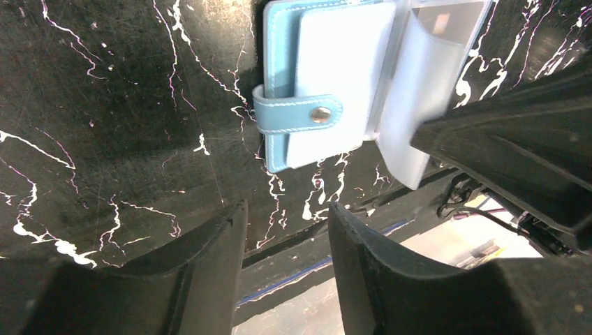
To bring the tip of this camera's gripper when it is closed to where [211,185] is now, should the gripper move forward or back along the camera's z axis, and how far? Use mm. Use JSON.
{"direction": "forward", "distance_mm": 46}

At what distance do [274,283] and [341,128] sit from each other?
218 millimetres

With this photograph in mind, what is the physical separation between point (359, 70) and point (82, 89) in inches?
5.33

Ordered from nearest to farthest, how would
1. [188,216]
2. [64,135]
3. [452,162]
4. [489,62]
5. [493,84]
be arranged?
[64,135]
[452,162]
[188,216]
[489,62]
[493,84]

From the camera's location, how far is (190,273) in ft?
0.22

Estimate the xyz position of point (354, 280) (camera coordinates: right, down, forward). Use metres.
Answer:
(0.019, 0.032, 0.089)

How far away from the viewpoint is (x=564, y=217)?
0.13 metres

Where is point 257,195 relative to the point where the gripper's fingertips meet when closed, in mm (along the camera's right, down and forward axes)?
(-22, 1, 74)

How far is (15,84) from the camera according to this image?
113 millimetres

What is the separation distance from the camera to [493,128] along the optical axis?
0.445 feet

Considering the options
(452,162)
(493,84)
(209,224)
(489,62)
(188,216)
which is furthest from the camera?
(493,84)

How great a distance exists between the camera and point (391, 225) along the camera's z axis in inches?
15.10

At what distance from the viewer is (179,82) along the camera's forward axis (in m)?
0.14

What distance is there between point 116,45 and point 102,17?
0.01 metres

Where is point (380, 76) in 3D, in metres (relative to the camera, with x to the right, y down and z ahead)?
(0.054, -0.056, 0.180)

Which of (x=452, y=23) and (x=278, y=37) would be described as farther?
(x=452, y=23)

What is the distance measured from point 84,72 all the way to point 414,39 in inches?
6.02

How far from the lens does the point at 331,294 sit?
1.491 ft

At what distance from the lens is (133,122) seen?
14.4cm

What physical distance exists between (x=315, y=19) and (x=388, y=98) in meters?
0.07

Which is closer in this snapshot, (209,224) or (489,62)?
(209,224)

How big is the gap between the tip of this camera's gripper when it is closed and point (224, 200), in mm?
75

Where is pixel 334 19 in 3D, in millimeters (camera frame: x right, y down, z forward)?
(21, -71, 142)

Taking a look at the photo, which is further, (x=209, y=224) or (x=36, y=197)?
(x=36, y=197)

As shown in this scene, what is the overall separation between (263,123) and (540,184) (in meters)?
0.14

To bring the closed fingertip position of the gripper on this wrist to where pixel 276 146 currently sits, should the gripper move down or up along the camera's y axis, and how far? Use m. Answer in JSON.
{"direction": "up", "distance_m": 0.032}

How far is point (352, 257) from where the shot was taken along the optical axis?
9.1 centimetres
